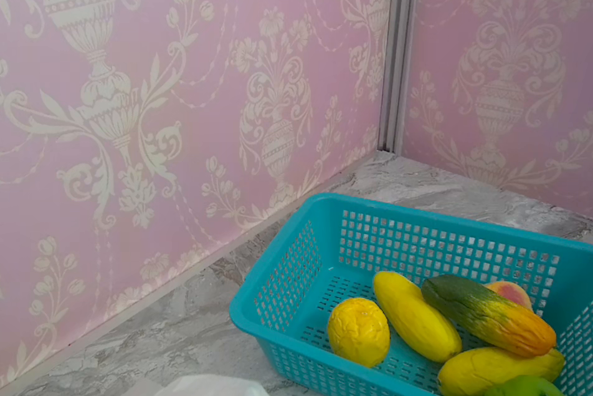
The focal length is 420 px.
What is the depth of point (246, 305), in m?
0.49
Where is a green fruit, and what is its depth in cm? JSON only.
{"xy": [527, 395], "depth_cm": 38.2}
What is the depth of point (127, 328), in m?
0.61
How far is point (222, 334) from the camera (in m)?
0.58
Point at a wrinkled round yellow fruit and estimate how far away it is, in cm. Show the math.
Location: (357, 327)
Endpoints: (329, 320), (389, 340)
Span in pixels = √((389 - 329)² + (340 - 320)²) = 63 px
True span ≈ 7.1 cm
Distance = focal length × true span / span in pixels = 420 × 7.1 / 63 = 47.3 cm
